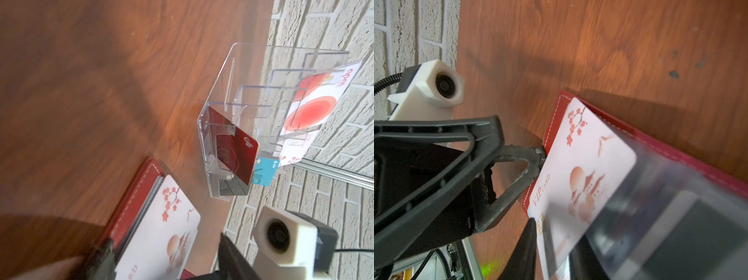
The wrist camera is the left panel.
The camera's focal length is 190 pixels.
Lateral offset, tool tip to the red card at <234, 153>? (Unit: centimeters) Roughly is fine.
7 cm right

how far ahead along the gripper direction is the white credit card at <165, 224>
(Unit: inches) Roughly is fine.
1 in

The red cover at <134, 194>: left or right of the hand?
left

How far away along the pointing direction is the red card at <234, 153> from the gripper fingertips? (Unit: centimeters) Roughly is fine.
10 cm

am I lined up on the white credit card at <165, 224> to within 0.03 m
yes

